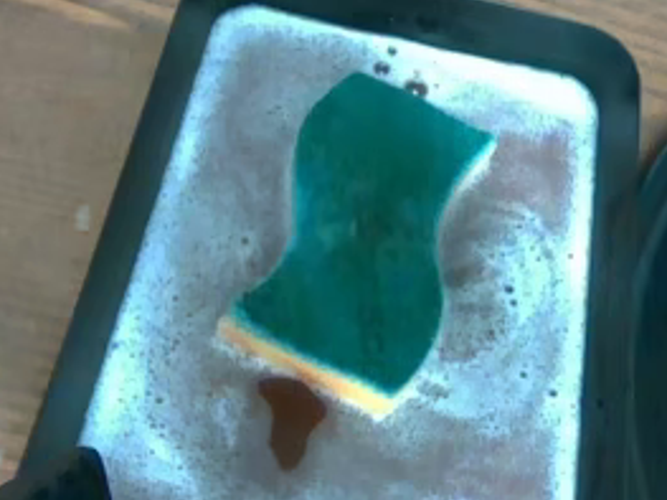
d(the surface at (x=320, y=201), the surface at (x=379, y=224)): 2 centimetres
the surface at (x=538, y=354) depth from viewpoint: 31 centimetres
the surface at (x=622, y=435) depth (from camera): 29 centimetres
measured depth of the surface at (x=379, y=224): 30 centimetres
